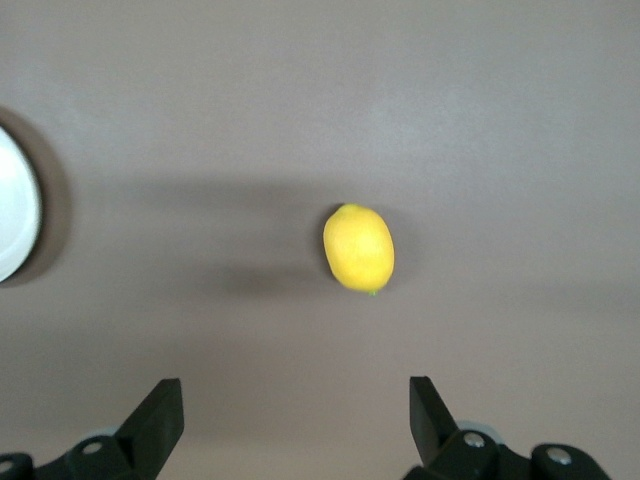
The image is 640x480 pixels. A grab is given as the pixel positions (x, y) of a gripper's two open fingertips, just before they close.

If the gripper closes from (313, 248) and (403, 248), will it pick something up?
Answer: Yes

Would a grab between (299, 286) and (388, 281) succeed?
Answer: No

